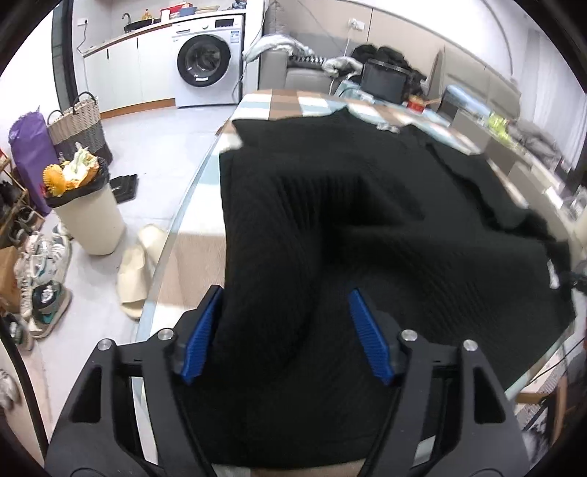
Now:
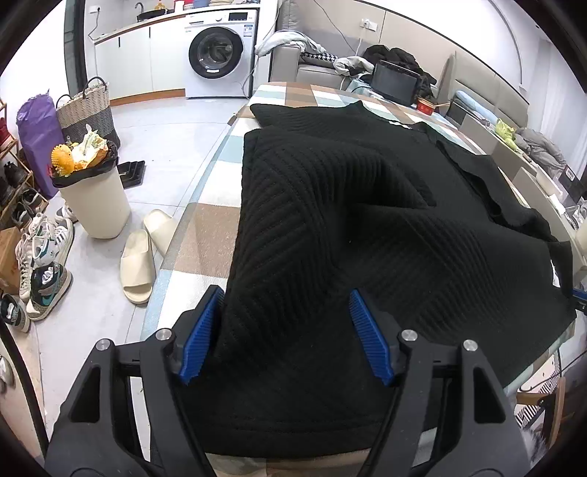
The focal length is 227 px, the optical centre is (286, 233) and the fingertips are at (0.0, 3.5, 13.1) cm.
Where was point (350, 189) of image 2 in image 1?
[326, 212]
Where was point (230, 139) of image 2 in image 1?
[211, 159]
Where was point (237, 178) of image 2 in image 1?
[218, 202]
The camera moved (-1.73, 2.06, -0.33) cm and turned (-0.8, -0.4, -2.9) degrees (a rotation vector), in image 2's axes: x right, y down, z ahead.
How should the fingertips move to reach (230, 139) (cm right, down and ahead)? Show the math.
Match in image 1: (211, 159)
Lens distortion: small
Corrected for the turn = (211, 159) rotated by (0.8, 0.4, 2.9) degrees = (216, 152)
Parallax in x = 216 - 230 = -14 px
Pixels from centre = 216 - 286 = -70 px
Depth = (focal length * move right - pixels from centre * move ahead) / parallax = (227 * (-1.73) - (-70) * (-0.33)) / (-14) = (-392.71 - 23.1) / (-14) = -415.81 / (-14) = 29.7 cm
Right of the camera ~ -7.9 cm
Down from the camera ~ -13.4 cm
Offset = (right, down, depth) - fingertips = (-7.9, -13.4, 29.7) - (0.0, 3.5, 13.1) = (-7.9, -16.9, 16.6) cm
Between the fingers? no
